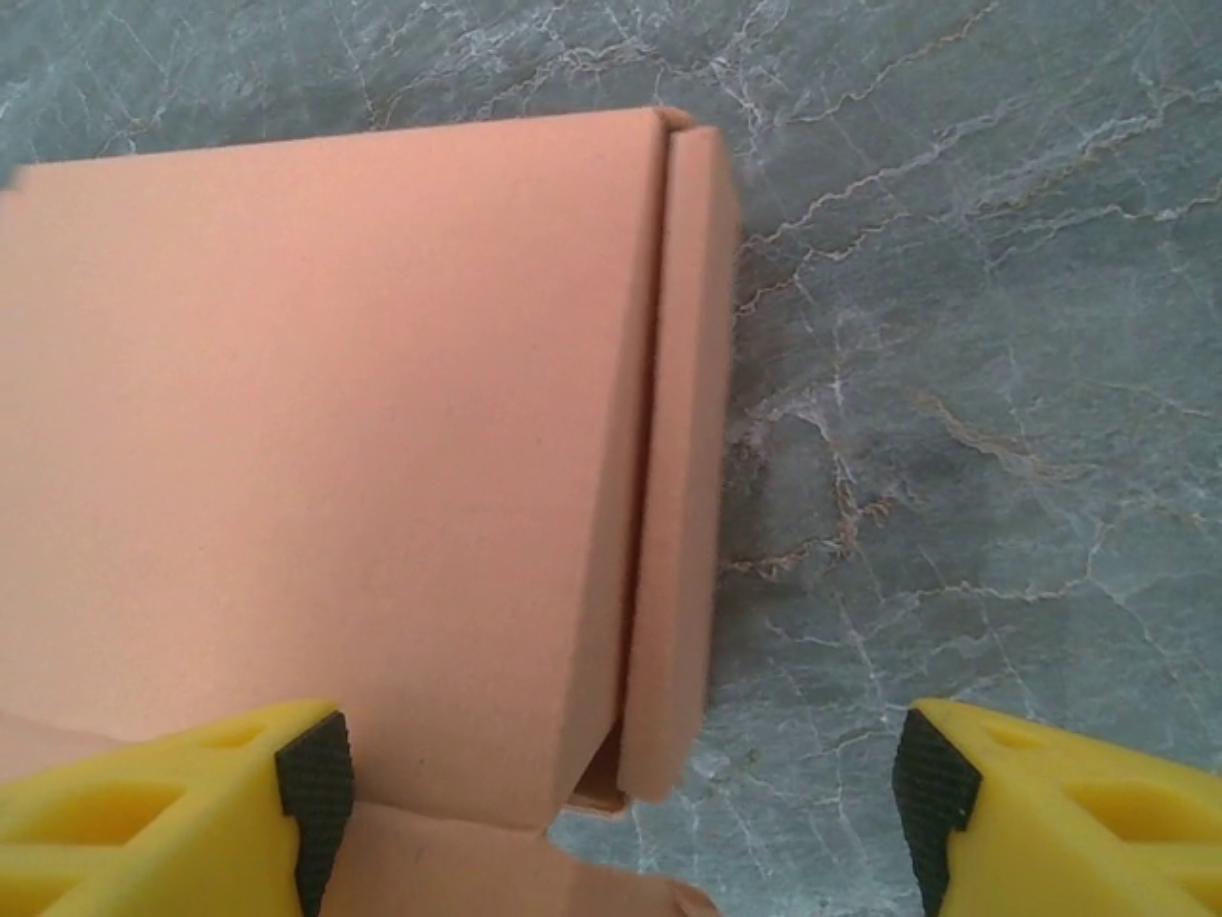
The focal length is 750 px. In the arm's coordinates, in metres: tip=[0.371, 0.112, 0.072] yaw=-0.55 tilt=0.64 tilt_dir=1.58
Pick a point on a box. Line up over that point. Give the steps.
Box: at (344, 421)
Where the gripper would land: (659, 704)
Gap right in the image ~ -0.046 m
Gap up in the image ~ 0.042 m
Image right, in the arm's axes = (cos(yaw), sin(yaw)) = (cos(-0.55), sin(-0.55)) = (0.853, -0.523)
Image up, in the arm's axes = (-sin(yaw), cos(yaw)) = (0.523, 0.853)
Move = gap right * image right + gap up * image up = -0.046 * (0.853, -0.523) + 0.042 * (0.523, 0.853) = (-0.017, 0.060) m
New position = tip + move = (0.371, 0.112) + (-0.017, 0.060) = (0.354, 0.172) m
Distance to move = sqrt((-0.017)**2 + 0.060**2) = 0.062 m
Lined up before the move (within 0.02 m)? 0.062 >= 0.02, so no
